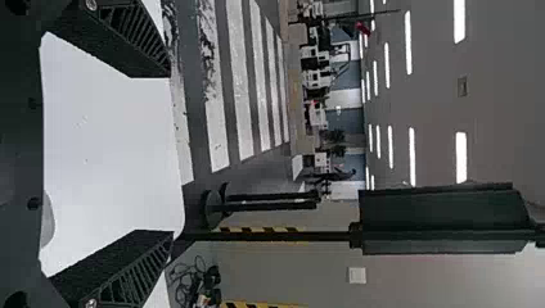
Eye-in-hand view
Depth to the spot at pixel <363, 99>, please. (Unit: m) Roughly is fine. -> 12.77 m
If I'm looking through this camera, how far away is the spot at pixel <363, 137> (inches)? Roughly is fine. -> 511 in
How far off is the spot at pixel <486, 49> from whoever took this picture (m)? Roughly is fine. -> 2.95 m
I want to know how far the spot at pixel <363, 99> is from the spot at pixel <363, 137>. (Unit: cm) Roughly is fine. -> 177 cm
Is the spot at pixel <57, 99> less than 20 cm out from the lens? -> nope
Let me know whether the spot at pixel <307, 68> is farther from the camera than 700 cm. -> yep
